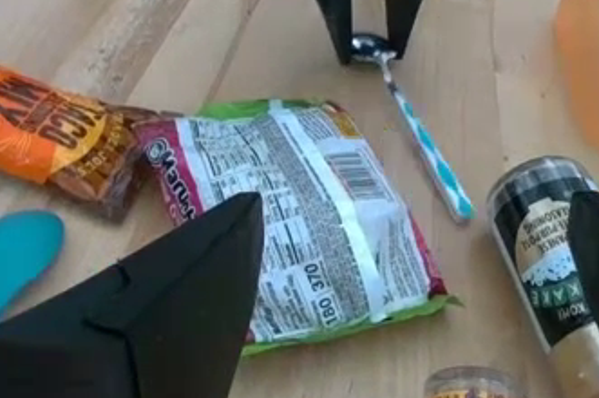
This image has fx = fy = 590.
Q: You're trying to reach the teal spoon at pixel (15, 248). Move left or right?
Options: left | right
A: left
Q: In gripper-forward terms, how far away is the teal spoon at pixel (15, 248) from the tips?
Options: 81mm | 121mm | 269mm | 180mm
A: 121mm
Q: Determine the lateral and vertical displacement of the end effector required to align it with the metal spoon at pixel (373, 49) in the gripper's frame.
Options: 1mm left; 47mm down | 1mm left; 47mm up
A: 1mm left; 47mm down
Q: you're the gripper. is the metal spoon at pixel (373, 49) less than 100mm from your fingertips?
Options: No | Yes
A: No
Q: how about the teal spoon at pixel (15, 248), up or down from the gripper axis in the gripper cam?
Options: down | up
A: down
